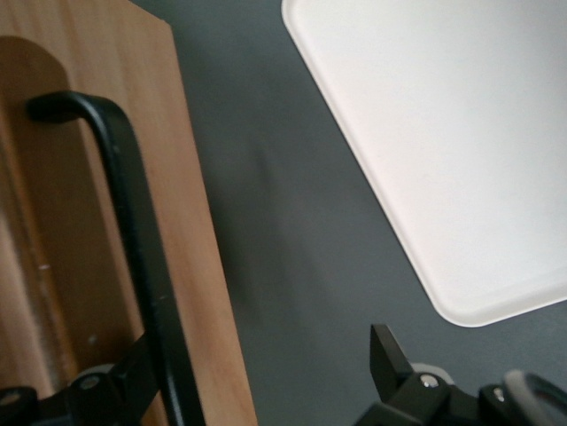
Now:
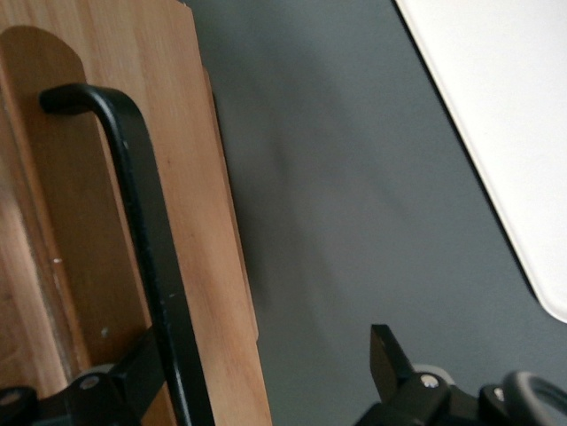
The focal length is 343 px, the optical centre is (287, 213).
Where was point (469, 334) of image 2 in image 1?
hidden
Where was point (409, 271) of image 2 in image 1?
[324, 284]
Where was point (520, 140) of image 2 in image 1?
[407, 163]
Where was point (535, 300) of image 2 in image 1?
[432, 307]
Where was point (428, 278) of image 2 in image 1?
[340, 290]
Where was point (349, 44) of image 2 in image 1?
[258, 78]
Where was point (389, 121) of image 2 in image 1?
[296, 147]
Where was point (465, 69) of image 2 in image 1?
[357, 101]
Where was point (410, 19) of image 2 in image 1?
[308, 56]
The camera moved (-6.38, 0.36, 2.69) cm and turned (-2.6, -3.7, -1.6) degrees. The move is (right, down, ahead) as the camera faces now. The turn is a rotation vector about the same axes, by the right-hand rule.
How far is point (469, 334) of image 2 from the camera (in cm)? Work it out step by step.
Same point in image 1: hidden, so can't triangulate
Depth by eye ≈ 34.8 cm
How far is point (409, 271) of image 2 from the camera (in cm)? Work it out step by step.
Same point in image 1: (324, 284)
Lens distortion: small
Corrected for the turn = (324, 284) rotated by (2.6, 3.7, 1.6) degrees = (344, 270)
Disparity in x = 344 - 409 = -65 px
Pixels from centre = 344 - 287 = 57 px
Depth = (focal length × move right - pixels from centre × move ahead) / disparity = (343 × (-6.38) - 57 × 2.69) / (-65) = (-2188.34 - 153.33) / (-65) = -2341.67 / (-65) = 36.0 cm
